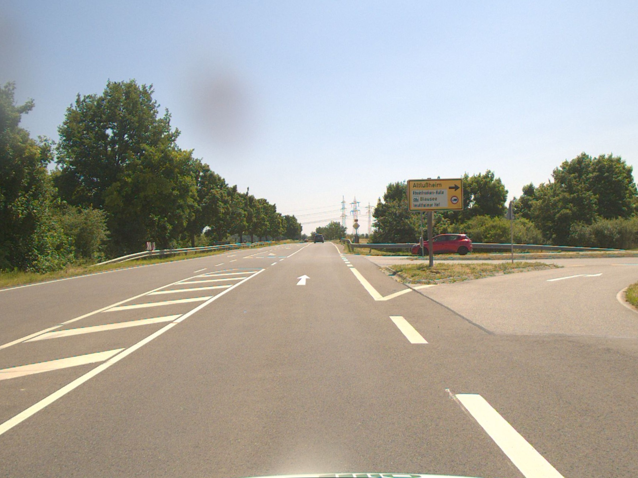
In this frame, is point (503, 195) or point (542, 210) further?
point (503, 195)

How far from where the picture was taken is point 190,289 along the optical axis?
18221 millimetres

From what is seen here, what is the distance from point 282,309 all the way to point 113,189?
34.1 m

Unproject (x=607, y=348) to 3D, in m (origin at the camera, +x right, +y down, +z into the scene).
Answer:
(3.93, 1.43, 8.70)

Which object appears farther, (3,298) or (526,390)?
(3,298)

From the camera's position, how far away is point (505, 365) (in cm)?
773

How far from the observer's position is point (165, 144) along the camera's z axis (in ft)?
147

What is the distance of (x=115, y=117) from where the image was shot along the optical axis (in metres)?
45.2

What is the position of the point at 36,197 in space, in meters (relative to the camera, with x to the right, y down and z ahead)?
(-12.43, -1.73, 28.67)

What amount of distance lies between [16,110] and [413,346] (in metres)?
26.0

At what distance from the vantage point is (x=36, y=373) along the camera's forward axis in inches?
284

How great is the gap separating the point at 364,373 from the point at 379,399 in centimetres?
115

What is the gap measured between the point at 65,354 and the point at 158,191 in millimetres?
37405

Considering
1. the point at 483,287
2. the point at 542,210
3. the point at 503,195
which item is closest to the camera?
the point at 483,287

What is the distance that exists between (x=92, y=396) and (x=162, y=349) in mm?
2601

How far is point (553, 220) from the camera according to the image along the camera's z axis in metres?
68.6

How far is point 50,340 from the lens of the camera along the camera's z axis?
9.37 metres

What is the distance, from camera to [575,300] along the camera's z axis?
14996 mm

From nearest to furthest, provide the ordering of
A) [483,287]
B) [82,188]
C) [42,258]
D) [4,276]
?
[483,287]
[4,276]
[42,258]
[82,188]

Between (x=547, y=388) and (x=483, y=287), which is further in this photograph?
(x=483, y=287)

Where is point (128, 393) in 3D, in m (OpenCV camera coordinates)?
(-1.84, 1.43, 6.28)

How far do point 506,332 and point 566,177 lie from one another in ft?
237

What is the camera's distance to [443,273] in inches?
873
